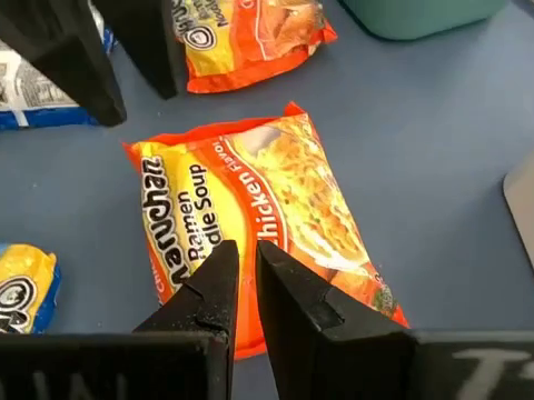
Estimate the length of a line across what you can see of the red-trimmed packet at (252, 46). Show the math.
True size ≈ 9.4 cm
Edge pixels: (185, 46), (316, 46)
Apparent size = 316 - 185 = 131 px
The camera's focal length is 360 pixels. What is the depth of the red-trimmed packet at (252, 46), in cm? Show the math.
Distance = focal length × true size / apparent size = 360 × 9.4 / 131 = 25.8 cm
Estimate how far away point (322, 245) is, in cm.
16.9
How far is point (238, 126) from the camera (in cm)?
21.2
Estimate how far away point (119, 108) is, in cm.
14.6
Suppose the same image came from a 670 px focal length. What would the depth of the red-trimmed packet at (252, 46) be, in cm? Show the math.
Distance = focal length × true size / apparent size = 670 × 9.4 / 131 = 48.1 cm
